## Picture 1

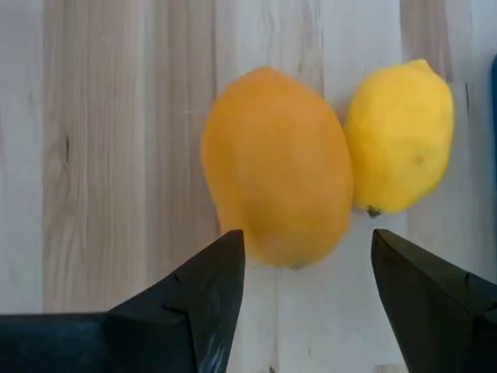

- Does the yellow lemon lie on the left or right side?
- right
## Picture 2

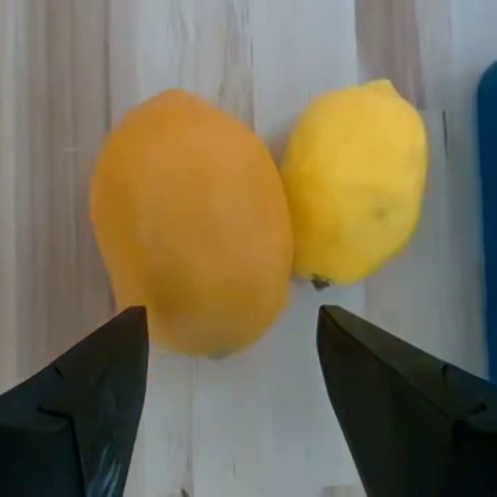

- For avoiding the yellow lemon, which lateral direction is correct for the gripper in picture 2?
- left
